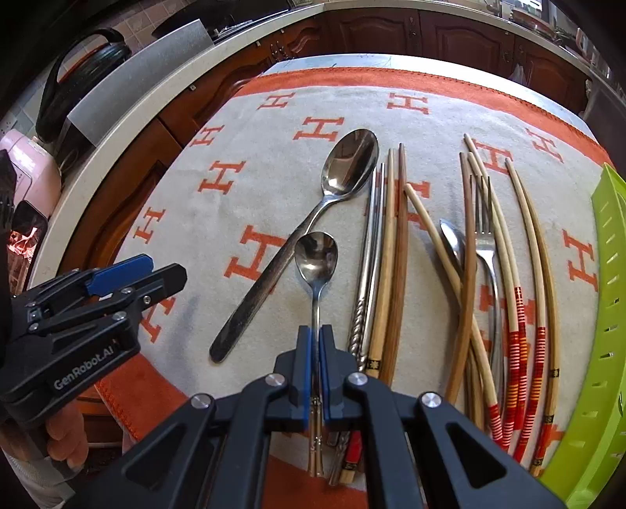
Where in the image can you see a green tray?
[610, 297]

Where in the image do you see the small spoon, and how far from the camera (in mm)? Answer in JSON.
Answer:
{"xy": [316, 254], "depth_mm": 142}

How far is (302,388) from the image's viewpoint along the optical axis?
0.248 ft

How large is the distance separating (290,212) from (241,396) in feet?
0.452

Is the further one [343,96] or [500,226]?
[343,96]

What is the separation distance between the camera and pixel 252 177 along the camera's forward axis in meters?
0.206

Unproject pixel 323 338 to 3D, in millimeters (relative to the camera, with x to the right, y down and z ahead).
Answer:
(4, 32, 108)

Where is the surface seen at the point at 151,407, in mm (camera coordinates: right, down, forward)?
(-136, 114, 141)

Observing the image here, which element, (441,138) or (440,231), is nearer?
(440,231)

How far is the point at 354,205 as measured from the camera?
16.6 cm

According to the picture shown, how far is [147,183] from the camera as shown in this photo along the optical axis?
0.321 m

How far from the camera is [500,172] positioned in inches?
5.77

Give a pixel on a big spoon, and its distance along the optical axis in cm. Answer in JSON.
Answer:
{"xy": [348, 164], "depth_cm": 16.0}

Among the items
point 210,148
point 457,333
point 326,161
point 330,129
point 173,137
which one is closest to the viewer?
point 457,333

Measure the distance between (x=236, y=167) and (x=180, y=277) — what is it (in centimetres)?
13.7

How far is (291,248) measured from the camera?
16.3 cm

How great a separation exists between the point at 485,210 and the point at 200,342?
227mm

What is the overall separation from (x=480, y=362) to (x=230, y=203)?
0.725ft

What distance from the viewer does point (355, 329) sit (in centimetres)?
13.0

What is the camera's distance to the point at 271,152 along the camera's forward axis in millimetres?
215

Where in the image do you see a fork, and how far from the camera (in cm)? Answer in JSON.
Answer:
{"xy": [484, 235], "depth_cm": 13.1}
